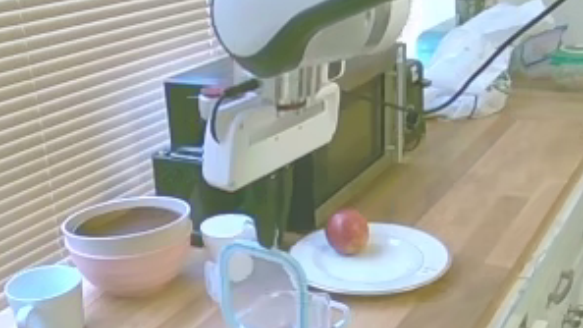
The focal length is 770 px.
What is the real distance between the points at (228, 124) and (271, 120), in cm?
6.2
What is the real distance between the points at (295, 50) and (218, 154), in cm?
16.3
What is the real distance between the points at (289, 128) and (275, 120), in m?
0.03
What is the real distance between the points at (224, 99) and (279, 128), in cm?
8.8
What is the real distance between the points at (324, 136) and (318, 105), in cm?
4.0
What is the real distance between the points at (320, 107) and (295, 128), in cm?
5.3
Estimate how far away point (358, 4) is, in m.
0.53
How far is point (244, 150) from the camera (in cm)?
73.7
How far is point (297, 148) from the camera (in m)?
0.81
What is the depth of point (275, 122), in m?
0.77
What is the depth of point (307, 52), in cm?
60.4
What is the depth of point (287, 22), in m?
0.57
